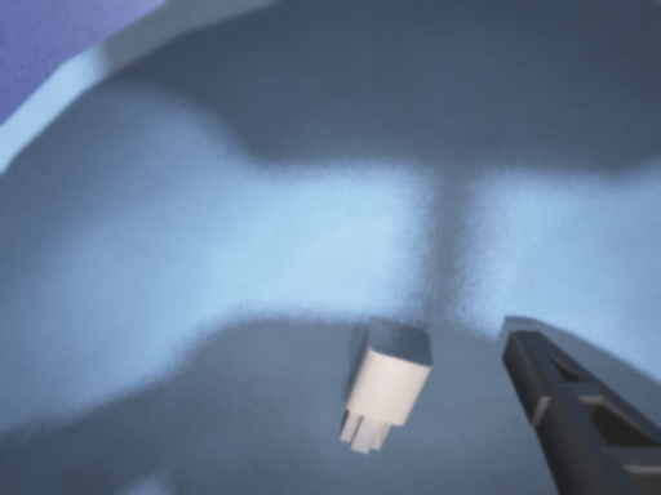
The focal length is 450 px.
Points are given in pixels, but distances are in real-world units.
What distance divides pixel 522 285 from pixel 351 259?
0.042 meters

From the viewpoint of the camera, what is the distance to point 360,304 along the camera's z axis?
119mm

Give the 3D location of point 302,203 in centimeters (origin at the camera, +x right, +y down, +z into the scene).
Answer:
(-0.6, -1.0, 10.6)

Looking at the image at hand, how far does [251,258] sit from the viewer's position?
11.5 cm

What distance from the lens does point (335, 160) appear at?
3.78 inches

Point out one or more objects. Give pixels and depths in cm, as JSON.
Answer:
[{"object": "bowl", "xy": [313, 218], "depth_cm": 10.9}, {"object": "plug", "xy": [384, 382], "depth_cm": 11.1}]

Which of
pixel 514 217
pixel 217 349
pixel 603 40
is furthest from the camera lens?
pixel 217 349

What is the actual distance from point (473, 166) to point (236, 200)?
5.1 cm

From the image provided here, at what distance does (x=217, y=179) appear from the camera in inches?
3.61

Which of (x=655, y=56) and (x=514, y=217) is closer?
(x=655, y=56)

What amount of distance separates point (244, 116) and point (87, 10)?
52 millimetres

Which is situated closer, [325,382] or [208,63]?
[208,63]

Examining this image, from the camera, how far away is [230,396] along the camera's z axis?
0.130 meters

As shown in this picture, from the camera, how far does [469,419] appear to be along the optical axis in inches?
5.20

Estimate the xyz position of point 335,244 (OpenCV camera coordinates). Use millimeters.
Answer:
(1, -1, 112)

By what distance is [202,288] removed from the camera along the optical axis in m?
0.114

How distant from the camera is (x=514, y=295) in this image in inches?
4.45
